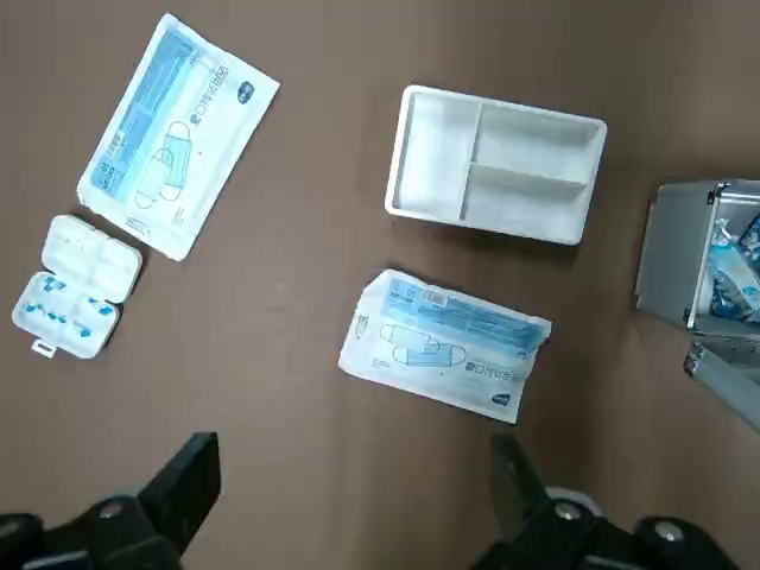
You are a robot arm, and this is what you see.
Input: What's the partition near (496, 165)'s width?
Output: My estimate is 146 mm.
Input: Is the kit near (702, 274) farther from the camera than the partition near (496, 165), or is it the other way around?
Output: That's the partition.
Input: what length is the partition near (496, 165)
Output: Roughly 236 mm.
